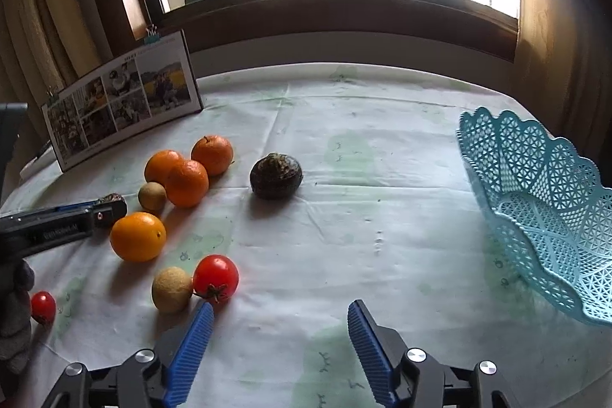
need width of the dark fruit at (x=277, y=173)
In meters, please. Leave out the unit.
0.040
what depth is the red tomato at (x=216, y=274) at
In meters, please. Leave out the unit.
0.137
